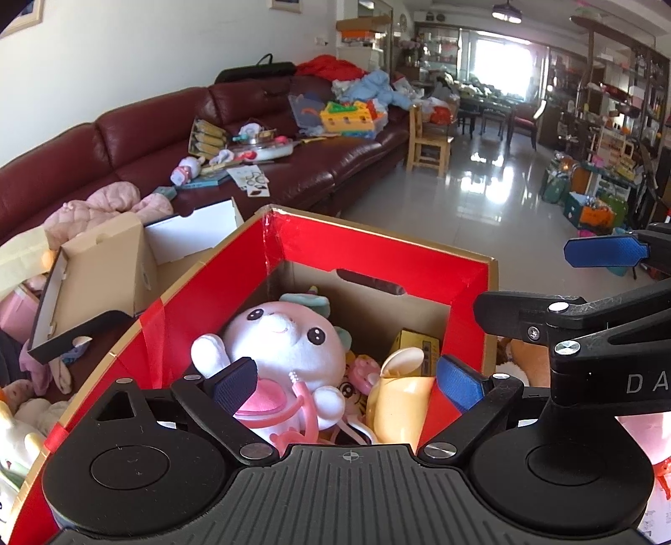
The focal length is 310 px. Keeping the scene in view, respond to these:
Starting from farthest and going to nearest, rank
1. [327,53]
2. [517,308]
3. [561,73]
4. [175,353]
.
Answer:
[561,73], [327,53], [175,353], [517,308]

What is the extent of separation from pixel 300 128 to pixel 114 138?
4.018ft

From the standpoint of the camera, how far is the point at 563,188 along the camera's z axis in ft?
7.09

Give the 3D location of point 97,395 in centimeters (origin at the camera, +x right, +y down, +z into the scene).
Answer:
(-19.4, 8.5, 17.2)

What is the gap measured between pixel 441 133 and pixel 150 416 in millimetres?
2995

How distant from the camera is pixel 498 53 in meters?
3.84

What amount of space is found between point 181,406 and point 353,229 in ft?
0.88

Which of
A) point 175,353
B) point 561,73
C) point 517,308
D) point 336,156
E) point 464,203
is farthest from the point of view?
point 561,73

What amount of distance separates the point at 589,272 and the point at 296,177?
1.73m

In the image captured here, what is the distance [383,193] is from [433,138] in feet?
2.72

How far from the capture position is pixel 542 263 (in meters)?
1.57

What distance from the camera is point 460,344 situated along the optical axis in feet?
0.86

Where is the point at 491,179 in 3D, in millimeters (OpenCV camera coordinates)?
(1353, -1009, 2648)

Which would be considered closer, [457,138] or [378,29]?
[378,29]

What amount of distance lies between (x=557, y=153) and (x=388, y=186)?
189.2cm

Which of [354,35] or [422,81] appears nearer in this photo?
[354,35]

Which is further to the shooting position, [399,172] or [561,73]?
[561,73]

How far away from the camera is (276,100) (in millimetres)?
1760

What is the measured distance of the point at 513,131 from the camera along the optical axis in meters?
4.26

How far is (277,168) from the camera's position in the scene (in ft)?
4.28

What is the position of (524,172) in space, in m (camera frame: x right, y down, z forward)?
(1.995, -1.292, 3.000)

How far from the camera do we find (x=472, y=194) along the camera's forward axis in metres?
2.30

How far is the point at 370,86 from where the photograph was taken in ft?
7.22
